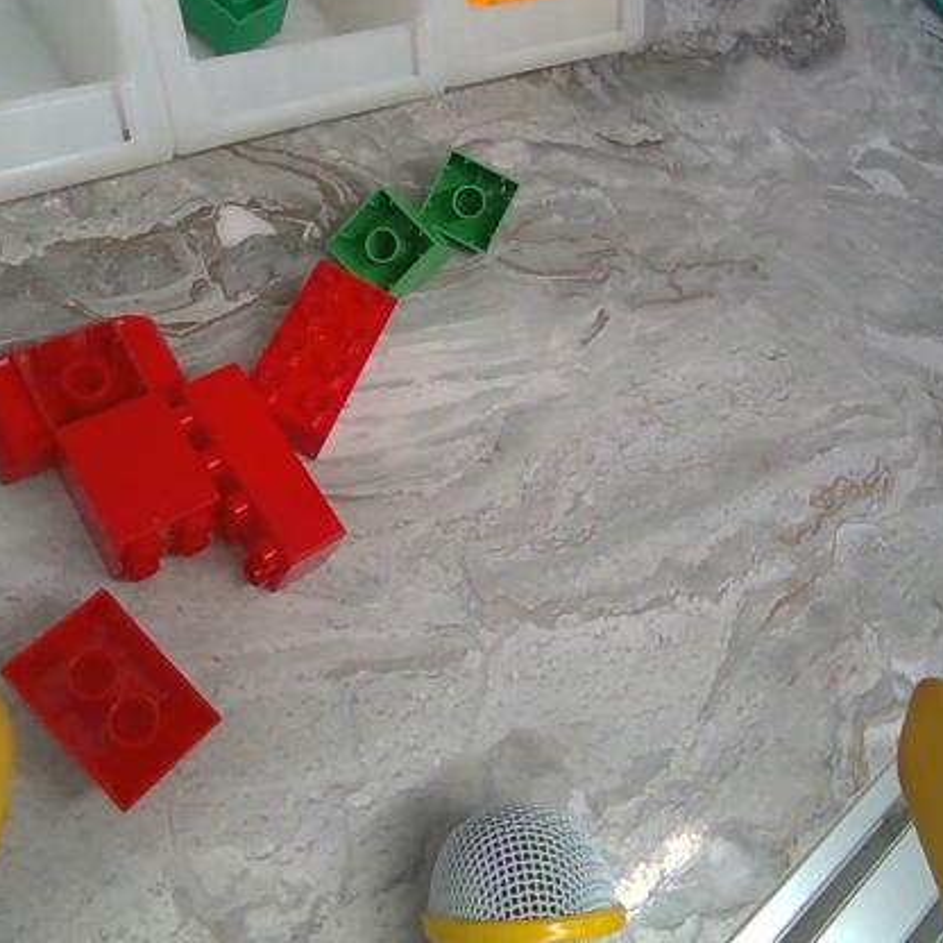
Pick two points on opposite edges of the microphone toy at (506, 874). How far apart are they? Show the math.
Physical size ≈ 4.6 cm
Edges: (431, 874), (610, 874)
Size in the image = 610 - 431 = 179 px
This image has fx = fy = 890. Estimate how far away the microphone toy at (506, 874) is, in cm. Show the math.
Depth = focal length × physical size / size in the image = 890 × 4.6 / 179 = 22.9 cm
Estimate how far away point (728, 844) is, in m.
0.287
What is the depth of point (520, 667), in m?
0.292
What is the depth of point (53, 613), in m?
0.252
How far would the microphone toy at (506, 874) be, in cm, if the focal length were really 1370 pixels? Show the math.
Depth = focal length × physical size / size in the image = 1370 × 4.6 / 179 = 35.2 cm
